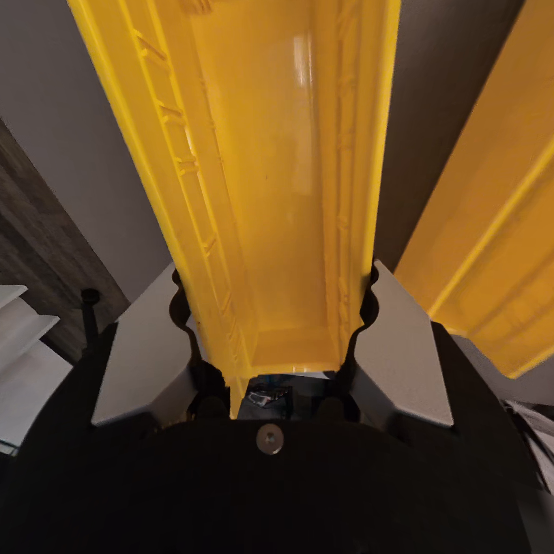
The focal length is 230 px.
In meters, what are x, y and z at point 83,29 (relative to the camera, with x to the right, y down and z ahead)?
(-0.063, -0.080, 0.075)

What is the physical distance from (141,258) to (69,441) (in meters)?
0.312

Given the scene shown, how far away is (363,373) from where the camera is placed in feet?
0.221

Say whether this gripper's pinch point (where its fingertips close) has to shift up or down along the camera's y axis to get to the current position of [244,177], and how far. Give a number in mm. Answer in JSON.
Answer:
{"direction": "up", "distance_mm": 63}

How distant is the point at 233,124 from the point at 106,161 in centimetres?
16.4

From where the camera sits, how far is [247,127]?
0.163 metres

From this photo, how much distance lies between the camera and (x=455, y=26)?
0.148m

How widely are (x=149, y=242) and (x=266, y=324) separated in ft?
0.619

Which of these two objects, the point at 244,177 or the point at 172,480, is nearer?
the point at 172,480

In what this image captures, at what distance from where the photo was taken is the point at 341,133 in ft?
0.407

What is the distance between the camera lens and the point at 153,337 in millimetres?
79

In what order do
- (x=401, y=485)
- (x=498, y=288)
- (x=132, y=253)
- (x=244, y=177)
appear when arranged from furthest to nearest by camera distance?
(x=132, y=253) > (x=498, y=288) > (x=244, y=177) > (x=401, y=485)

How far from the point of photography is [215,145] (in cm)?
16.3

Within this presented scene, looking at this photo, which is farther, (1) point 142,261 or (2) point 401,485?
(1) point 142,261

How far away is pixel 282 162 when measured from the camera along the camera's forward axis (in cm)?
17.4

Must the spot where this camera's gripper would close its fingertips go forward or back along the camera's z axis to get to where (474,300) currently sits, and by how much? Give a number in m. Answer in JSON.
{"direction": "forward", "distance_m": 0.103}

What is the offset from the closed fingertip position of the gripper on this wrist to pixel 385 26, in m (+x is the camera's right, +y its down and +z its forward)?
(0.035, -0.066, -0.078)

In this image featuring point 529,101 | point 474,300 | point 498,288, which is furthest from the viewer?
point 474,300

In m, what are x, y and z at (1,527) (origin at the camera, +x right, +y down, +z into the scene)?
(-0.050, 0.045, 0.042)

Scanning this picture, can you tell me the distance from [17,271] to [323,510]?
2417 millimetres

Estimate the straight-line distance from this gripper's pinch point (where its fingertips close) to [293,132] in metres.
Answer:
0.088

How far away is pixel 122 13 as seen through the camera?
87 mm

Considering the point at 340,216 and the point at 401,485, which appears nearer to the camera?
the point at 401,485

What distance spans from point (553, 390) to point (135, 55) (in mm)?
655

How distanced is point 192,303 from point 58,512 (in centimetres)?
9.1

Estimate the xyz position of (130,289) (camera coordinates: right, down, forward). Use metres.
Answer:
(-0.235, 0.020, 0.373)

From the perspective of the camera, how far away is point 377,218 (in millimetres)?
238
